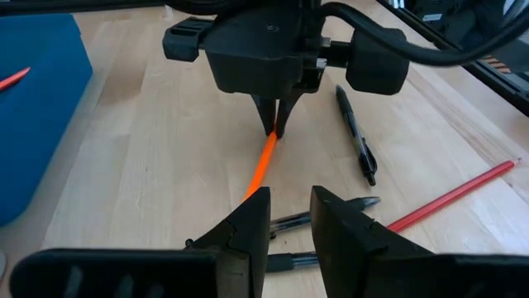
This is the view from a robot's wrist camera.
**Using a heat-style depth colormap where near is light and far is dark, would the orange pencil @ <6, 83> or the red pencil @ <432, 207> be the lighter patch? Answer the orange pencil @ <6, 83> or the red pencil @ <432, 207>.**
the red pencil

**Which side of the red pencil @ <432, 207> needs a block so the orange pencil @ <6, 83> can't slide sideways into it, left or right, from the camera's view?**
left

**Where would the blue bin @ <34, 127> land, bottom or top, once the image is given a quarter-turn counterclockwise?**
bottom

**Measuring how far the orange pencil @ <6, 83> is from the red pencil @ <432, 207>, with the tape's end hooked on the orange pencil @ <6, 83>, which way does the tape run across the photo: right or left?**
right

**Viewed upside down, would the red pencil @ <432, 207> look higher in the photo than the orange pencil @ <6, 83>?**
yes

